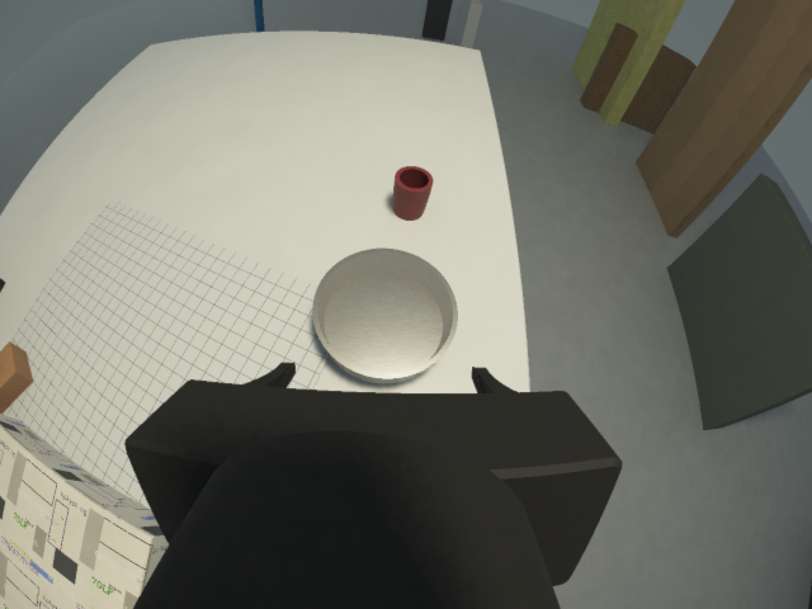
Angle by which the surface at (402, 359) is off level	0°
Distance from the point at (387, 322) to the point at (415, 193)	11.5 centimeters
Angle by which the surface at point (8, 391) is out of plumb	1°
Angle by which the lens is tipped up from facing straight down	29°
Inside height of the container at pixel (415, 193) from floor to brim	3.8 centimeters
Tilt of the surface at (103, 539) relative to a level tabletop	0°
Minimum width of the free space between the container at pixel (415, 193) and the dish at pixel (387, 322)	5.5 centimeters
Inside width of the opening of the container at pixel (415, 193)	2.6 centimeters
